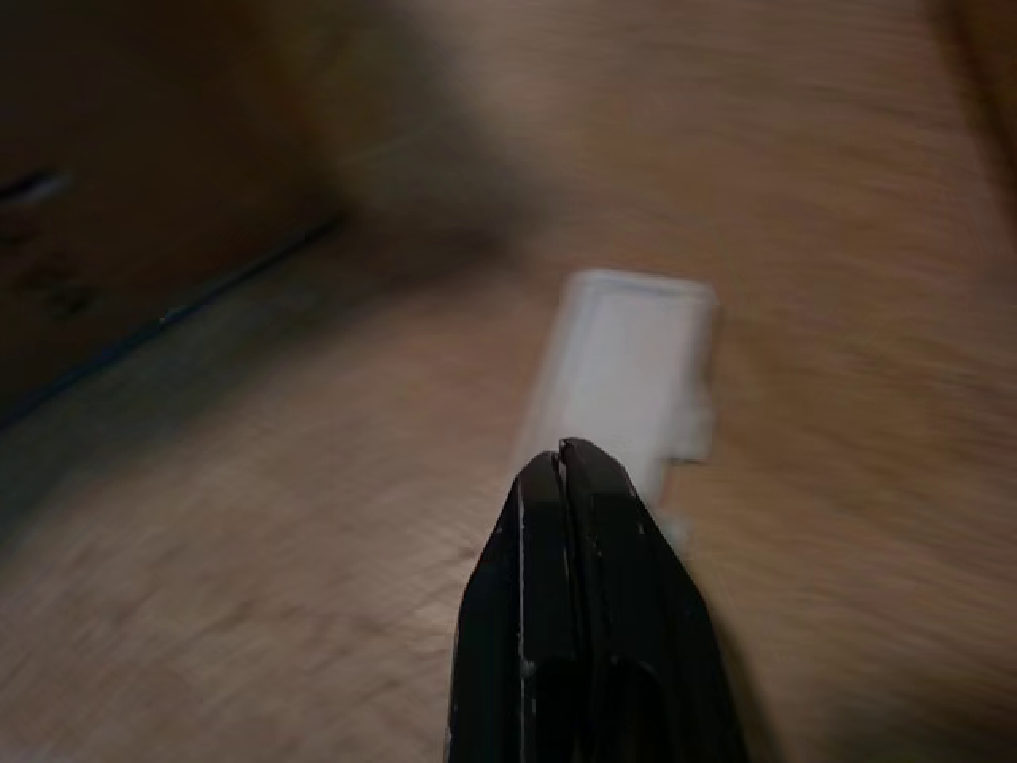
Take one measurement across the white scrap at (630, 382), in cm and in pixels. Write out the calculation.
True size ~ 3.2 cm
Opposite edges: (542, 360), (710, 403)
Size in the image = sqrt((710 - 542)**2 + (403 - 360)**2) = 173 px
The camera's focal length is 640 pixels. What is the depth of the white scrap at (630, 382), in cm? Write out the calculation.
Depth = focal length * true size / size in the image = 640 * 3.2 / 173 = 11.8 cm
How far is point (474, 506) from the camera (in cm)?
11.6
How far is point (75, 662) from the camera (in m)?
0.117
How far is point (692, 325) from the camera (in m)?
0.121
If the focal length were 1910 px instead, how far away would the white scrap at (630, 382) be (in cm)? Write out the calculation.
Depth = focal length * true size / size in the image = 1910 * 3.2 / 173 = 35.3 cm
